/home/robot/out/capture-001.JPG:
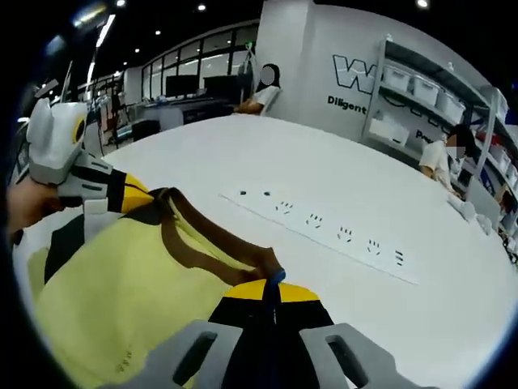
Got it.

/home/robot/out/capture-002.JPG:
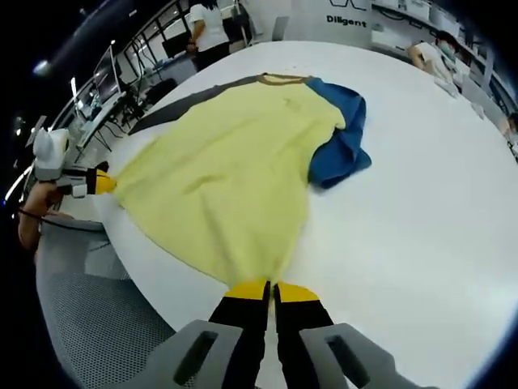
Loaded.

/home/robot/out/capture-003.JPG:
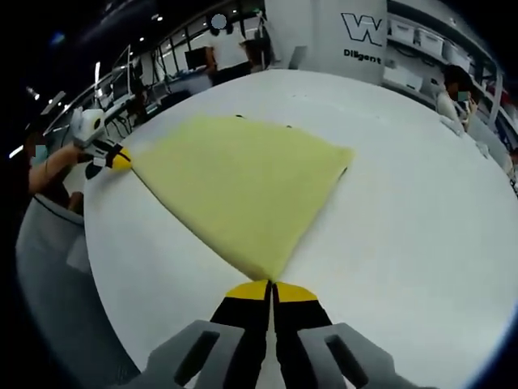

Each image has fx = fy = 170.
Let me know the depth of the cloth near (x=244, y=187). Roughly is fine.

About 8 inches.

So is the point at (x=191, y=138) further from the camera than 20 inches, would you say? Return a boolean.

False

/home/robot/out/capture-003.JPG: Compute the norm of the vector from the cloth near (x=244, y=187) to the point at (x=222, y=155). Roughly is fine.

About 3 inches.

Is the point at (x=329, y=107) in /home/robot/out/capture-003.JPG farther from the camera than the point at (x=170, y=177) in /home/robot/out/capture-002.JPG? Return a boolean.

True

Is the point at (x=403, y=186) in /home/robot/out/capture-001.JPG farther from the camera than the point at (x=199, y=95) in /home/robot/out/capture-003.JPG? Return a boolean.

False

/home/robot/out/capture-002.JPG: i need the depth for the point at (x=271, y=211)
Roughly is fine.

About 7 inches.

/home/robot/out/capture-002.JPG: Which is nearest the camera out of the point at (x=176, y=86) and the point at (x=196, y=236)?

The point at (x=196, y=236).

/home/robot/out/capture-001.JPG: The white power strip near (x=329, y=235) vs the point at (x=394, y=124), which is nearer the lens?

The white power strip near (x=329, y=235).

